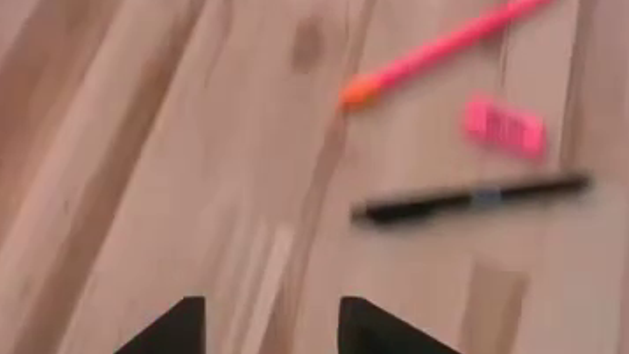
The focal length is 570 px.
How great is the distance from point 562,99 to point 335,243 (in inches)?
6.88

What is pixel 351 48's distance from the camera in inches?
13.75

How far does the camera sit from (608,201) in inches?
13.75

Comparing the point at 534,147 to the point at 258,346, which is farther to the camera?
the point at 534,147

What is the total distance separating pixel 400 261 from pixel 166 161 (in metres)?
0.132

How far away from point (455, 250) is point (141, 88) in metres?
0.189

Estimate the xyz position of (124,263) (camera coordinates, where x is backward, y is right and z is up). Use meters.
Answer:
(-0.265, -0.092, -0.042)

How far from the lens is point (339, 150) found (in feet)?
1.048

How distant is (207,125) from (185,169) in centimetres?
2.9

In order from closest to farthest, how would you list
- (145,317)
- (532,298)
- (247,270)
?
(145,317) → (247,270) → (532,298)

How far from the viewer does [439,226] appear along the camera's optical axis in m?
0.316

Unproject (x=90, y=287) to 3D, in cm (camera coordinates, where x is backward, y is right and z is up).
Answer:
(-25.6, -10.6, -5.2)

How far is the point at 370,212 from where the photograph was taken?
307 millimetres

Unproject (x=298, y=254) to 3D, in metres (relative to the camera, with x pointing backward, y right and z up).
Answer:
(-0.289, -0.009, -0.039)

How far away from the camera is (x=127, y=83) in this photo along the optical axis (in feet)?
0.997

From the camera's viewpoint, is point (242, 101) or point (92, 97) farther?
point (242, 101)

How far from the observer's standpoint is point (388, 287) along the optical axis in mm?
295

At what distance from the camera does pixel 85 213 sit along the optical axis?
26.9cm

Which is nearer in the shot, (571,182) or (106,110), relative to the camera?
(106,110)

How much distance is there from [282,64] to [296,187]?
2.99 inches

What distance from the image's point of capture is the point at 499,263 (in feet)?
1.037

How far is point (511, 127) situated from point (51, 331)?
0.896 ft

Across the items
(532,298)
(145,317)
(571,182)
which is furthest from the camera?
(571,182)
